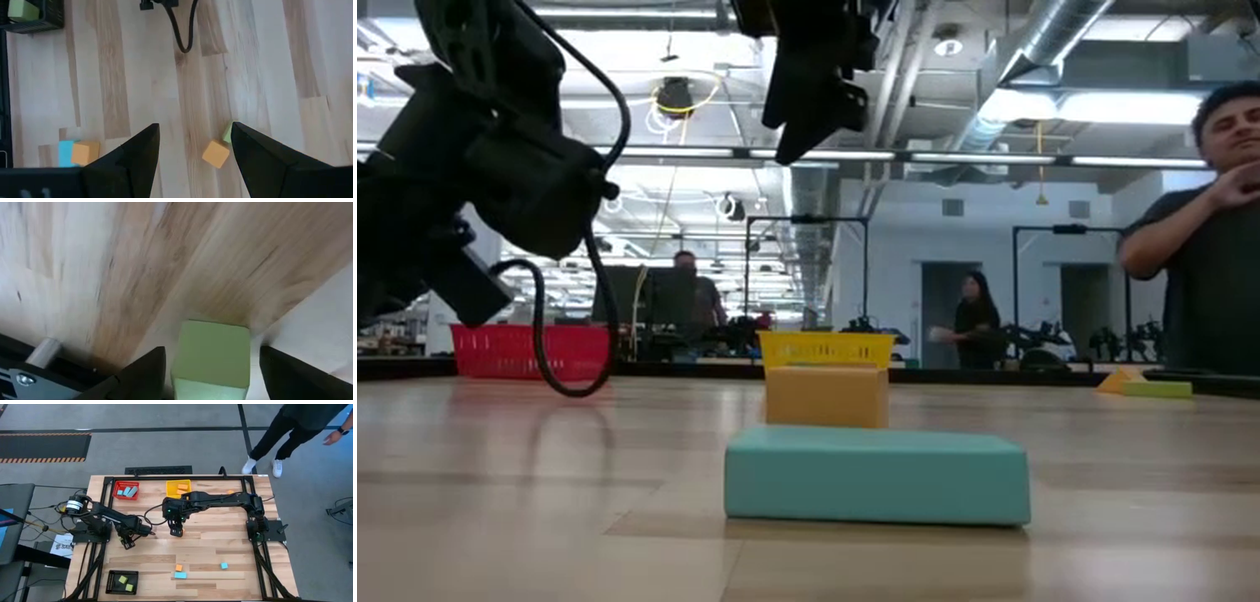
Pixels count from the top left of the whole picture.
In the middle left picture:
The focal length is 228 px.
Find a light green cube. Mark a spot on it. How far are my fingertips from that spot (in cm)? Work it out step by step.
Where the fingertips would meet: at (213, 357), depth ≈ 11.0 cm
Light green cube: at (212, 367), depth ≈ 8.7 cm
Ahead = object depth − fingertip depth = 8.7 − 11.0 = -2.3 cm
Right of the fingertips ≈ -0.2 cm
Down from the fingertips ≈ 0.0 cm
Distance = √(ahead² + right² + down²) = √((-2.3)² + (-0.2)² + 0.0²) = 2.3 cm
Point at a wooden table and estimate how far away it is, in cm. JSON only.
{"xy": [141, 259], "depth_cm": 8.6}
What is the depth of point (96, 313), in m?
0.113
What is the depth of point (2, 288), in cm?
11.3
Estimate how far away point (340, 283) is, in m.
0.079
